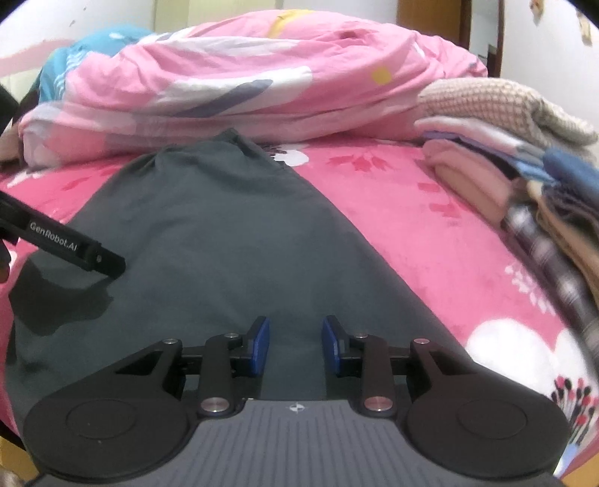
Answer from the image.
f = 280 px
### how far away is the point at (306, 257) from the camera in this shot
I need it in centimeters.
20.8

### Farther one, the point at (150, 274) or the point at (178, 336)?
point at (150, 274)

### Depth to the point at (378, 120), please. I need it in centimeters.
56.6

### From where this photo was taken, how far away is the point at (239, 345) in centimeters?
9.9

